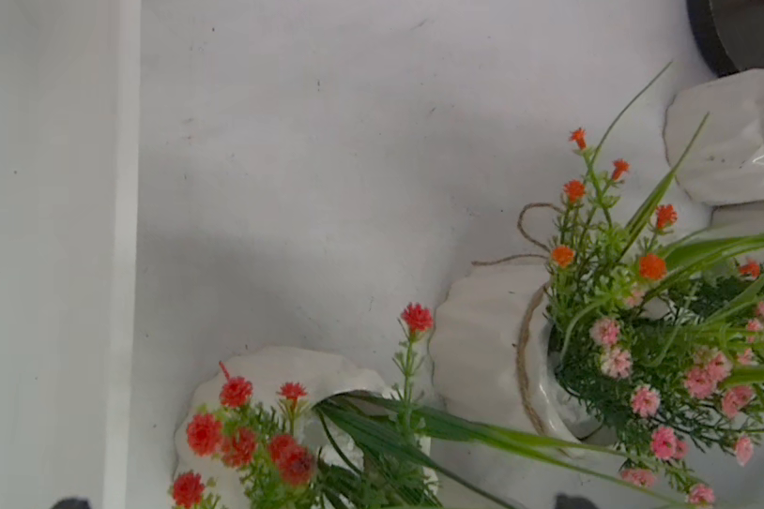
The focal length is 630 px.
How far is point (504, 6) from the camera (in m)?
0.42
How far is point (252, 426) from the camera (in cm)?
17.3
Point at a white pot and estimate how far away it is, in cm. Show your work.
Position in the image: (739, 164)
Endpoints: (739, 73), (754, 201)
Apparent size = sqrt((754 - 739)^2 + (201 - 73)^2) = 129 px
Real size ≈ 8.7 cm
Depth = focal length * real size / apparent size = 630 * 8.7 / 129 = 42.5 cm
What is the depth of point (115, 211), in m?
0.21
